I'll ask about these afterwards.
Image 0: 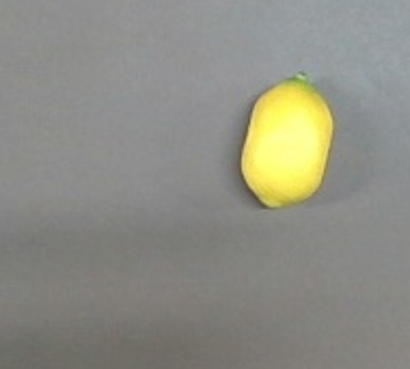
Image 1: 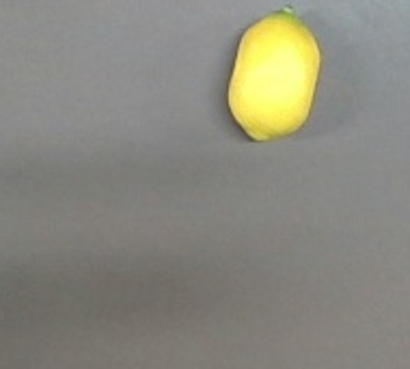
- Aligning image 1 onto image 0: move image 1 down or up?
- down
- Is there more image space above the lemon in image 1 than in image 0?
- no
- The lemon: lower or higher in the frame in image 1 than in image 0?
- higher
